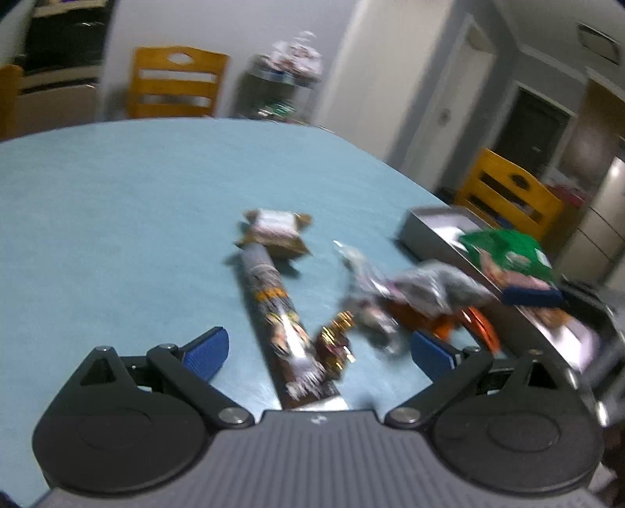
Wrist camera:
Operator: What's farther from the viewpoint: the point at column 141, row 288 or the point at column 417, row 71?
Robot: point at column 417, row 71
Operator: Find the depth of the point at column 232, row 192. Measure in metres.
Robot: 0.324
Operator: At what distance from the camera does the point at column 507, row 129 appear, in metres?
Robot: 3.087
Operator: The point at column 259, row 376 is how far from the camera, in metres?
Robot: 0.167
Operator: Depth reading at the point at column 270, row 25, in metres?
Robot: 1.112
